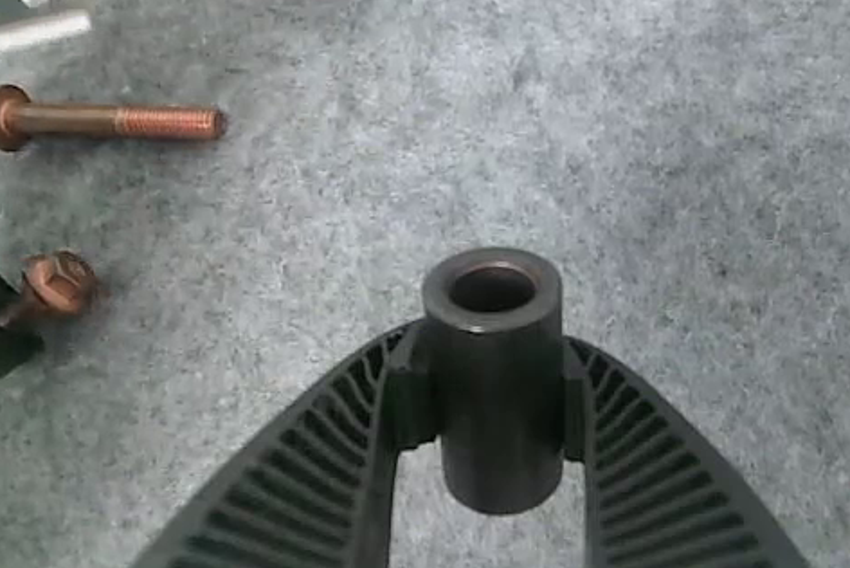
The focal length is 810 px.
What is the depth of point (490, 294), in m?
0.126
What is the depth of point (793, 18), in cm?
23.8
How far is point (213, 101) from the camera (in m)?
0.255
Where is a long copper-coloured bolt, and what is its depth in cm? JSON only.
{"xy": [62, 282], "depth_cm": 23.0}
